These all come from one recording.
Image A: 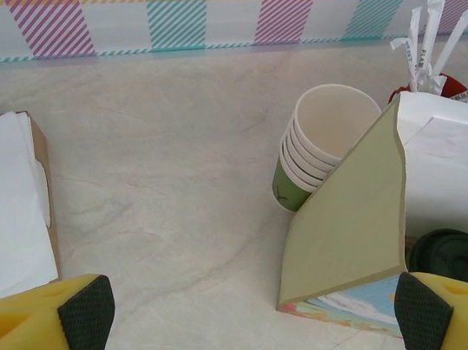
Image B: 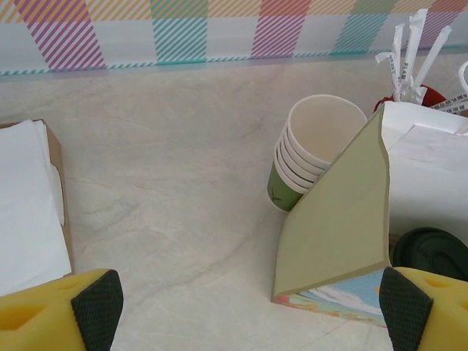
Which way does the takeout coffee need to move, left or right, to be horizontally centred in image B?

left

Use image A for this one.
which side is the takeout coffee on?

right

